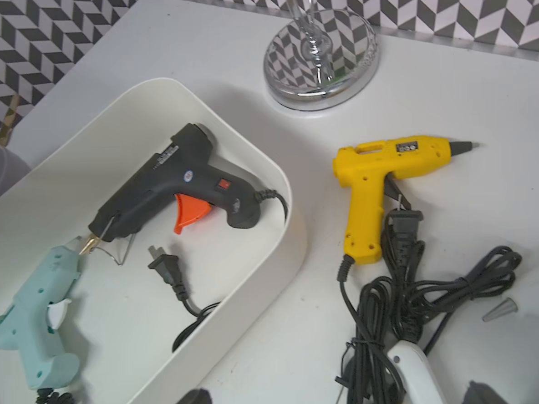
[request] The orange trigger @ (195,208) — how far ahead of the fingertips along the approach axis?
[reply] ~220 mm.
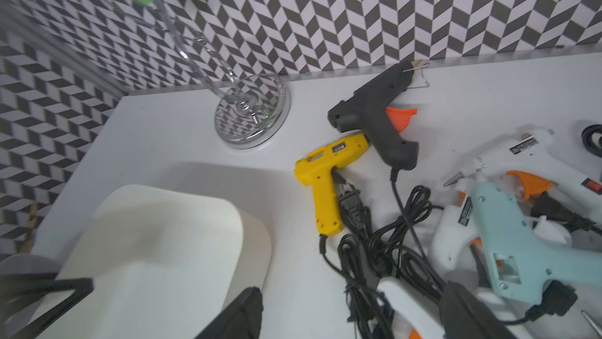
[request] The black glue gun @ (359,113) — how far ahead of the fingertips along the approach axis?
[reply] ~244 mm.
